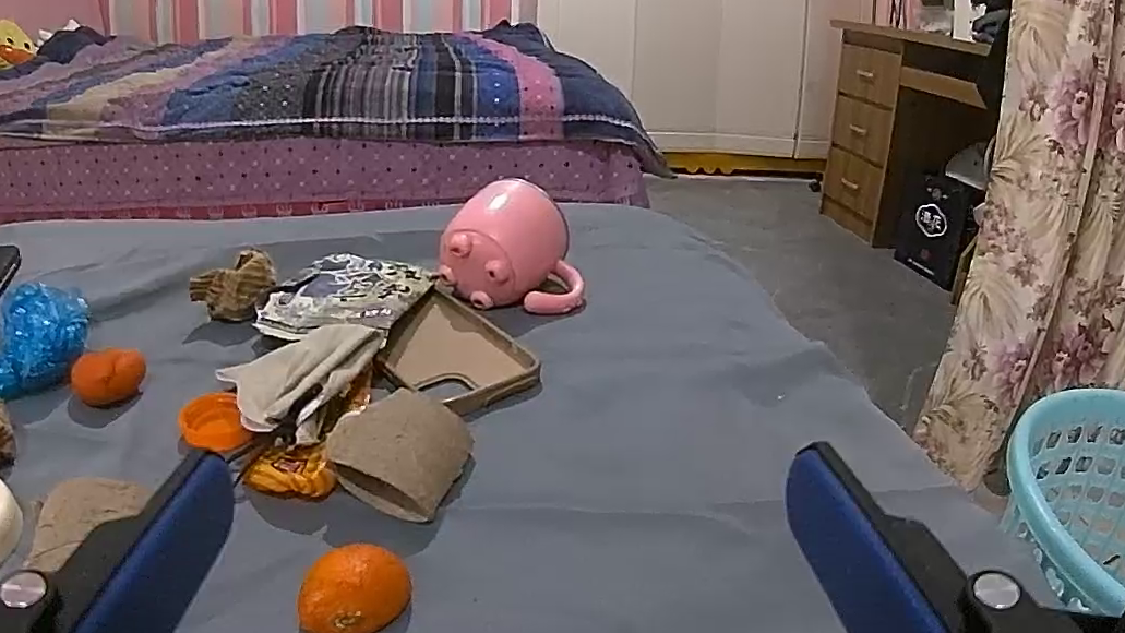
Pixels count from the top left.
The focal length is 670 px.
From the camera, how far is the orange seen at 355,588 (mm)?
211 mm
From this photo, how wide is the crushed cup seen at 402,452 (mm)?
58 mm
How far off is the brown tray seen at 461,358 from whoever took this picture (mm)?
393 mm
